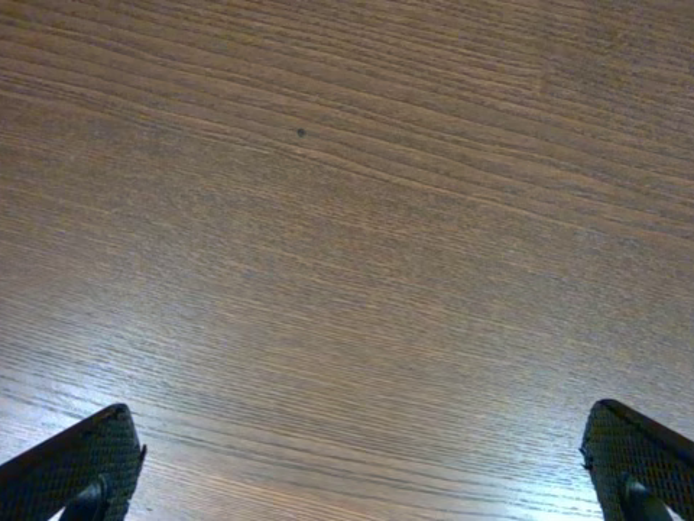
Which one is closer to the lens, the surface at (408, 207) or the surface at (153, 436), in this image?
1. the surface at (153, 436) 2. the surface at (408, 207)
2
distance from the surface at (654, 398) to the surface at (234, 64)?
1. 25.5 cm 2. 5.8 cm 3. 12.2 cm
1
What is the depth value of the surface at (409, 115)?
1. 42.3 cm 2. 21.0 cm
2
please estimate depth for the surface at (109, 91)
1. 22.5 cm 2. 15.0 cm
1
What's the range from the camera to the surface at (463, 58)?
1. 20.2 cm 2. 11.7 cm
1
